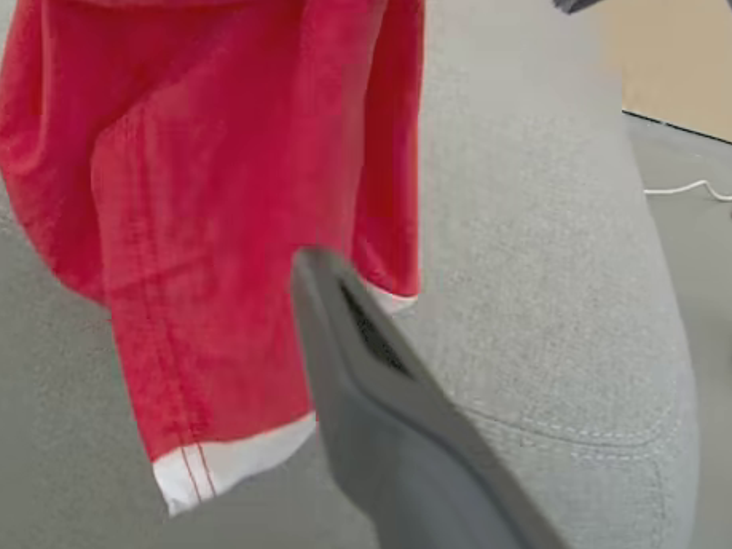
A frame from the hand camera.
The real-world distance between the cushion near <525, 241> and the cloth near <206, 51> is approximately 229 mm.
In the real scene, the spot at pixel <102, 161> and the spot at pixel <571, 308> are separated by 238 mm, point to point.
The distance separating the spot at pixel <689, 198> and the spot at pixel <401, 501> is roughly 1440 mm.
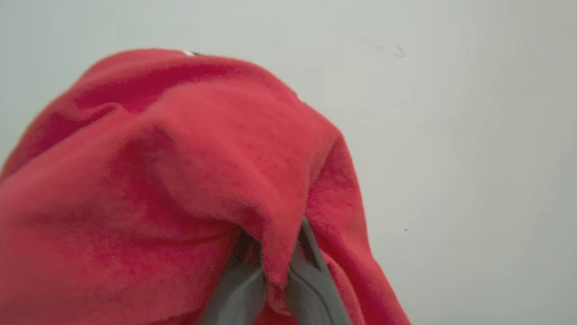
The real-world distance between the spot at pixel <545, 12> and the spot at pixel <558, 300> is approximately 610 mm.
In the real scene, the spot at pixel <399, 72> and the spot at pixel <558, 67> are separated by 311 mm, point to point.
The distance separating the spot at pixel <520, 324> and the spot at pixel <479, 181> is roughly 385 mm.
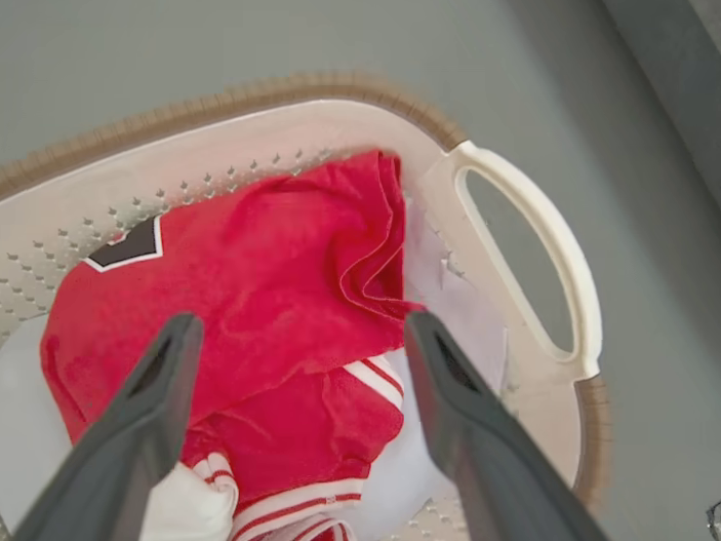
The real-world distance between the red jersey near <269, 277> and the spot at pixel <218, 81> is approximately 202 mm.
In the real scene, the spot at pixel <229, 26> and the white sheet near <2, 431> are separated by 326 mm, point to point.
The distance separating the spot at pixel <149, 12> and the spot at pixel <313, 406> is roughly 322 mm.
